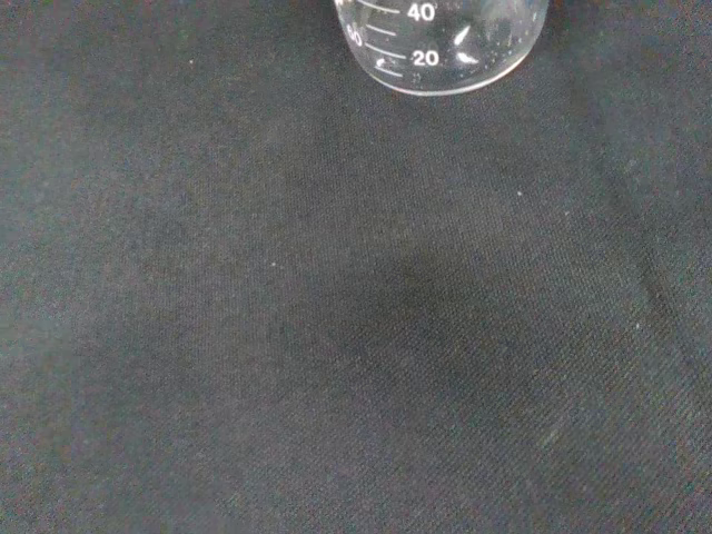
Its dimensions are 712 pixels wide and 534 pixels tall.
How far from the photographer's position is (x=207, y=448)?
13.2cm

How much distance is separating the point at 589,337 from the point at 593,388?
1.0 centimetres

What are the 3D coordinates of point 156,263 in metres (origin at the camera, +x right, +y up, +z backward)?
(-0.046, 0.001, -0.156)

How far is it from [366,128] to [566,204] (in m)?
0.051

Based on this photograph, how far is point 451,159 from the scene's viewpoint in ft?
0.513

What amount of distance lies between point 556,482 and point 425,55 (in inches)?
3.73

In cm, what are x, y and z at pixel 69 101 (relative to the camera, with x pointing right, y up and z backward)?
(-7.8, 4.5, -18.5)

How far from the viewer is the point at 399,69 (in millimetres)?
160

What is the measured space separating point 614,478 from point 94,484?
0.316ft

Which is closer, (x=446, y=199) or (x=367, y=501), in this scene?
(x=367, y=501)

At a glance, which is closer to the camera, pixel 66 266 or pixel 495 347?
pixel 495 347

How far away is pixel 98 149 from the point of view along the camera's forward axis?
175 millimetres

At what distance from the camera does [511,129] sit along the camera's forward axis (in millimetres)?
157

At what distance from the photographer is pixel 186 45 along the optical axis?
18.9 centimetres

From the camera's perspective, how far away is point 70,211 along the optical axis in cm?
16.7

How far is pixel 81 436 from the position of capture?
0.453 feet

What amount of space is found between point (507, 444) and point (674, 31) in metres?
0.108

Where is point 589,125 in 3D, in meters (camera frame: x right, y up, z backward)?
(0.052, 0.032, -0.155)

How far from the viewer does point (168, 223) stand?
0.527 feet

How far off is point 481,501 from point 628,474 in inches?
1.00
